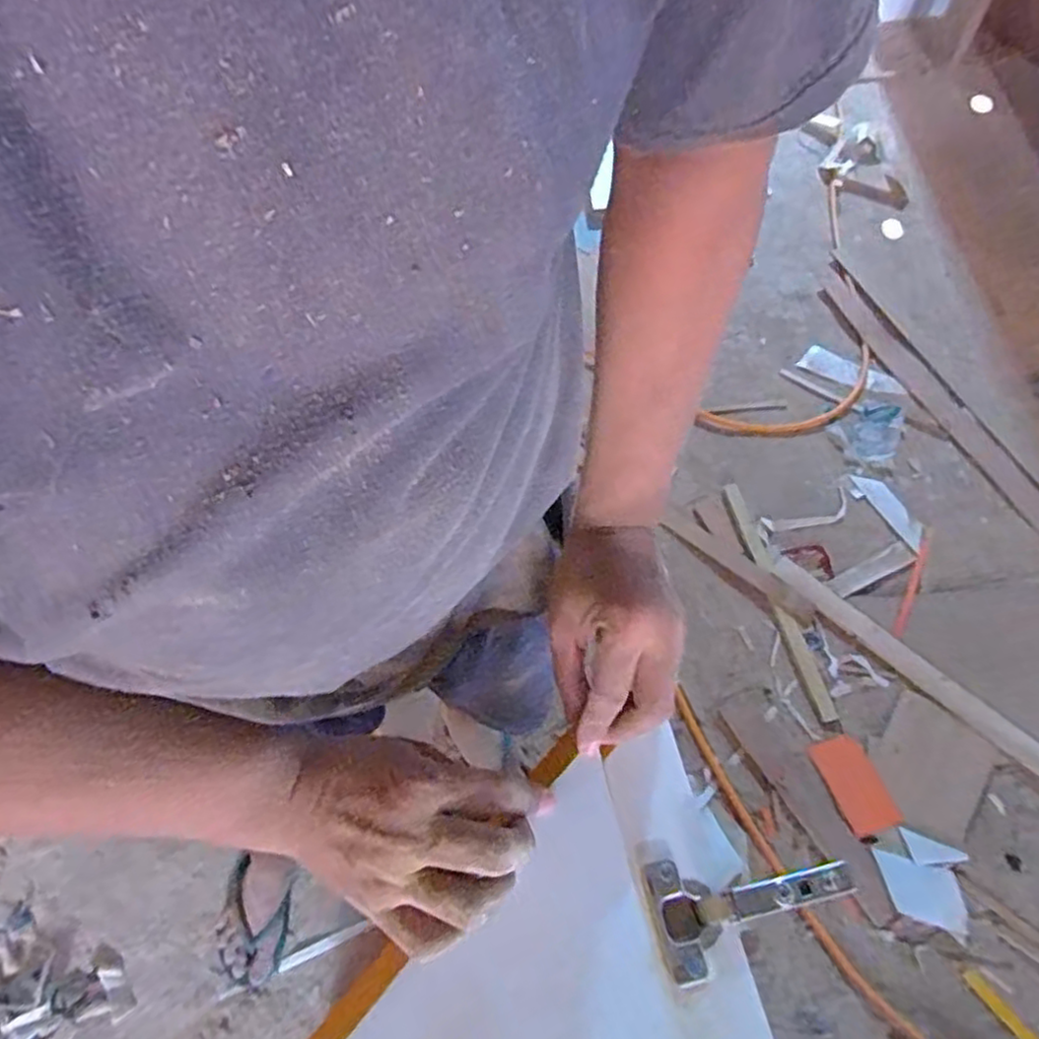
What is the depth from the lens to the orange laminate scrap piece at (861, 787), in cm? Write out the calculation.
Edge pixels: (828, 738), (881, 833)
True size across the line of sight ≈ 19.2 cm
Size in the image = √((881 − 828)² + (833 − 738)²) = 109 px
Focal length ≈ 680 px
Distance from the camera = focal length × true size / size in the image = 680 × 19.2 / 109 = 119.8 cm
